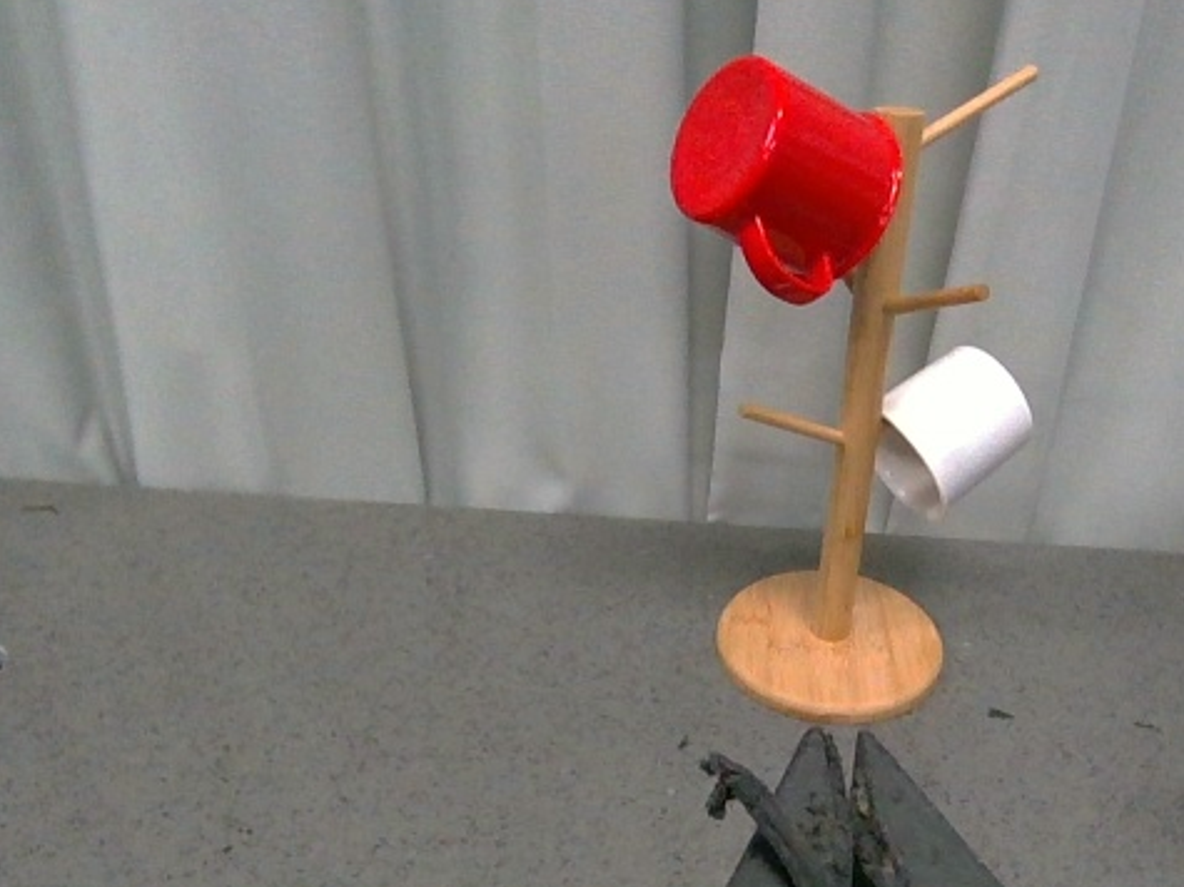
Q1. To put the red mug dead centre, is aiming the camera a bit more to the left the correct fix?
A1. no

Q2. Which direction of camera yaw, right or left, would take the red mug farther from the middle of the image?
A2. left

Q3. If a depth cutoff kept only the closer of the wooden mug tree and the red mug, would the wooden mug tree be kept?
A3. no

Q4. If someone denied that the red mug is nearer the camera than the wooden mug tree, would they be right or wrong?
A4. wrong

